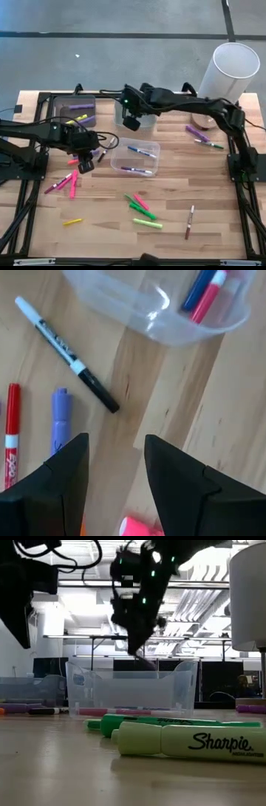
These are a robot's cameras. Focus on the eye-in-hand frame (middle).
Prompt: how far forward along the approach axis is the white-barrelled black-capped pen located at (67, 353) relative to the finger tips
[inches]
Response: 4.7

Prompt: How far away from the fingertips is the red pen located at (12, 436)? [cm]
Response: 13.8

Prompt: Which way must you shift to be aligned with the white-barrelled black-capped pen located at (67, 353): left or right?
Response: left

